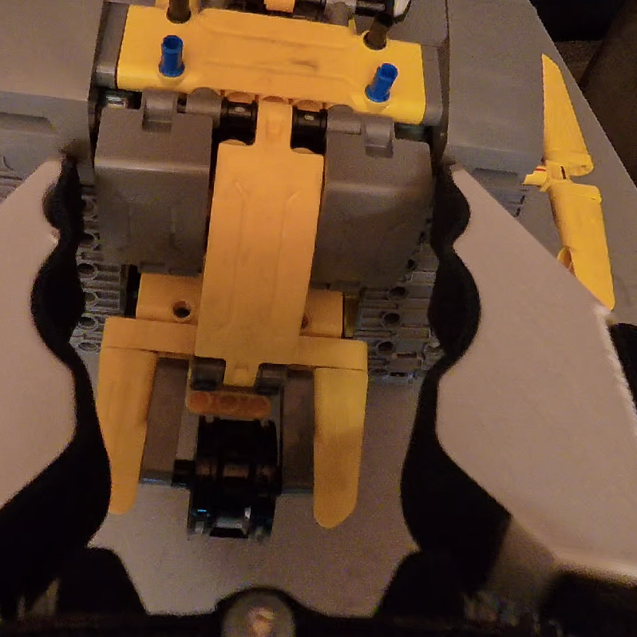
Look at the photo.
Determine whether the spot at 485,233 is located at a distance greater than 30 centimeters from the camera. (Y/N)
N
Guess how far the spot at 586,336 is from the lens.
~9 centimeters
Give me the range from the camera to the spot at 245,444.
~16 centimeters
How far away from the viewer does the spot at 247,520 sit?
~16 centimeters
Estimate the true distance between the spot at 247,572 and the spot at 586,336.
~17 centimeters
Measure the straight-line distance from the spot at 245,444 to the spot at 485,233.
~8 centimeters
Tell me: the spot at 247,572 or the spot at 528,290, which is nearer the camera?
the spot at 528,290
